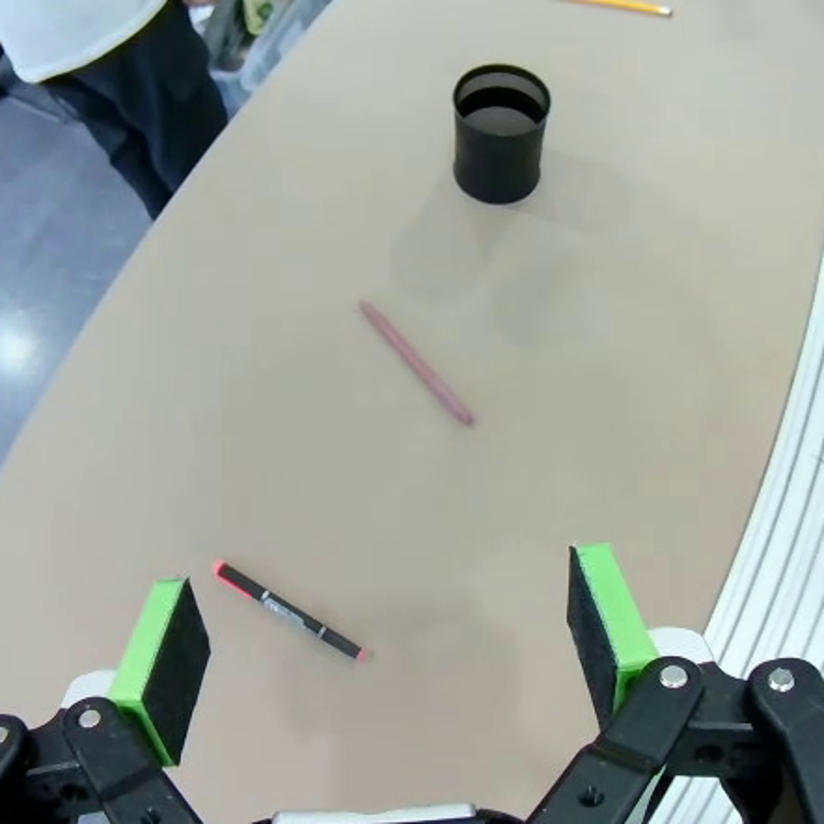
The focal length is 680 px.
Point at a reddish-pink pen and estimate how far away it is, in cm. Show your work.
Position in the image: (442, 394)
Edge pixels: (361, 302), (471, 424)
Size in pixels = √((471 − 361)² + (424 − 302)²) = 164 px
Physical size ≈ 14.3 cm
Depth = focal length × physical size ÷ size in pixels = 680 × 14.3 ÷ 164 = 59.3 cm
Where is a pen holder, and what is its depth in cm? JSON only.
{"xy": [502, 101], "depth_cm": 55.4}
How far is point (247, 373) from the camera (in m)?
0.578
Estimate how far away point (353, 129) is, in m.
0.649
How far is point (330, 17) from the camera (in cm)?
70.8
